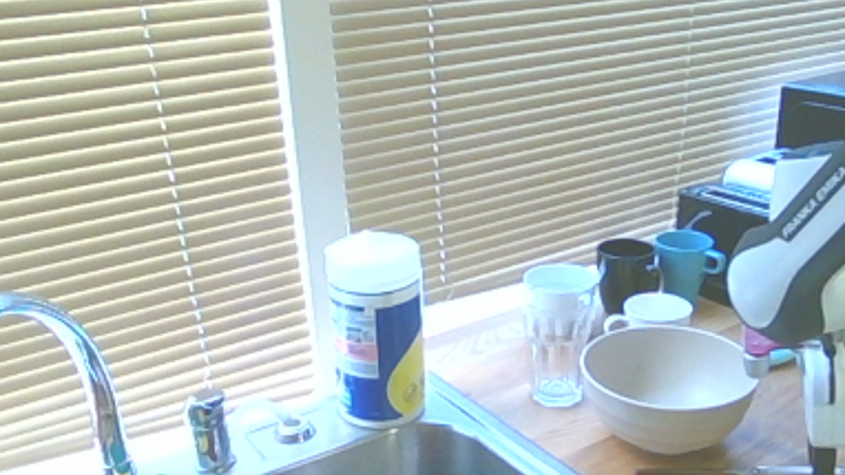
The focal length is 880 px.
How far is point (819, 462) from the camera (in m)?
0.852
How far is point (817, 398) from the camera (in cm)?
76.3
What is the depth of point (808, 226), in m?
0.620
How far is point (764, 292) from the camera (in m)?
0.673
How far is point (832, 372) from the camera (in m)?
0.745
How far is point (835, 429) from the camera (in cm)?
76.6
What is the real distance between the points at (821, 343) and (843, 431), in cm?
7.9
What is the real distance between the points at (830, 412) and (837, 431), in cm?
2.0
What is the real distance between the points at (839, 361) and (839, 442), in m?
0.072
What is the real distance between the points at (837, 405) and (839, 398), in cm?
0.6
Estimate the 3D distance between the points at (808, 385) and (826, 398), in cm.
1.8
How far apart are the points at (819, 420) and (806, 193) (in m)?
0.249
